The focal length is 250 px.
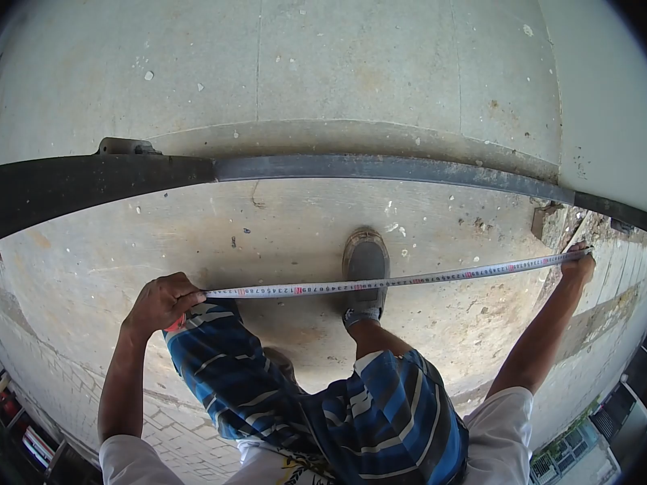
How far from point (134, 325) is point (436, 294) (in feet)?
2.152

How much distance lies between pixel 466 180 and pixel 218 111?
46.0 centimetres

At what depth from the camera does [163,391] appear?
82.7 cm

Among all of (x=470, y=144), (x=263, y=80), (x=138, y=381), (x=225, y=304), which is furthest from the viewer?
(x=225, y=304)

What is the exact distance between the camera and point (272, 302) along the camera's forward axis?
57.8 cm

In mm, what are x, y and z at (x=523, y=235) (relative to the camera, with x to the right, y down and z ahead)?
(552, -22, 519)

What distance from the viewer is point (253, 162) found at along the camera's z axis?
350 millimetres

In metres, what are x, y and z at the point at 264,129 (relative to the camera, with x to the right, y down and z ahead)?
(-0.105, -0.206, 0.408)

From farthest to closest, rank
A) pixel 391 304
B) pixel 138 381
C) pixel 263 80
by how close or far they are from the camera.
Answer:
pixel 391 304
pixel 263 80
pixel 138 381

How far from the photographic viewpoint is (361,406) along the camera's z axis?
0.791 feet

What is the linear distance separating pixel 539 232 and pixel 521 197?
4.30 inches

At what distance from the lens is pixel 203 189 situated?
0.451m

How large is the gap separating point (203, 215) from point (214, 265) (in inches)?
4.75

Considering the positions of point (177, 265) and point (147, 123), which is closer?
point (147, 123)

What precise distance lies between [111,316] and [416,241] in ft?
3.239

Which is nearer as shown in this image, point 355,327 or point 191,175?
point 191,175

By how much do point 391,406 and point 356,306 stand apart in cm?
31.1

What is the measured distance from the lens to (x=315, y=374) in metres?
0.716

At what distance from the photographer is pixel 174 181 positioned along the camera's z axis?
0.239 metres

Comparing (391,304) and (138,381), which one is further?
(391,304)

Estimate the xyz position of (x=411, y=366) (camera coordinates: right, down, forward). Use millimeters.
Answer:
(101, 141, 246)

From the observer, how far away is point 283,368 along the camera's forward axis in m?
0.644

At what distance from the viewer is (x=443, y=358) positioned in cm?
72.5
